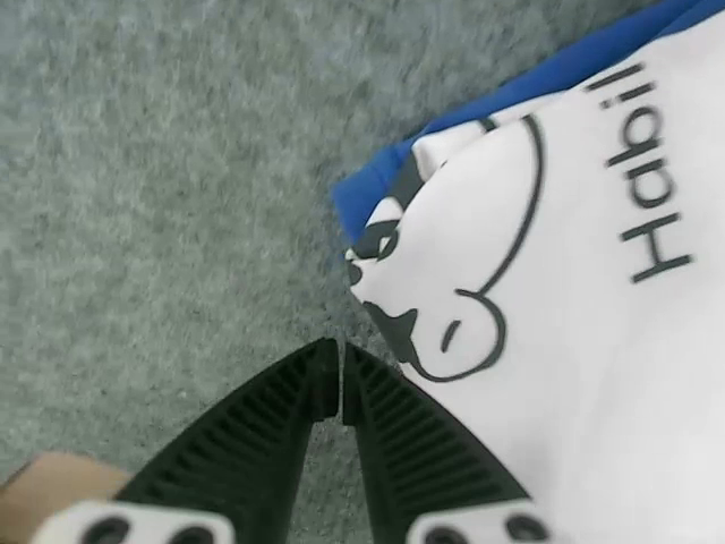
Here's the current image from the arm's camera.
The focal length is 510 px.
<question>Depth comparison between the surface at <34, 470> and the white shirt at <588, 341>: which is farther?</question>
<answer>the surface at <34, 470></answer>
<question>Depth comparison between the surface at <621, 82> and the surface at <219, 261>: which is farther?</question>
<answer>the surface at <219, 261></answer>
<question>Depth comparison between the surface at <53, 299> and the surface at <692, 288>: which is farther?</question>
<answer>the surface at <53, 299></answer>
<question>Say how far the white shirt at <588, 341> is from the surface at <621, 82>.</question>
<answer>7.2 cm</answer>
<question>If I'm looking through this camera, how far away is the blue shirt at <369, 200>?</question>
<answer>15.7 cm</answer>
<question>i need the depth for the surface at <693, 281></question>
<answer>14.6 cm</answer>
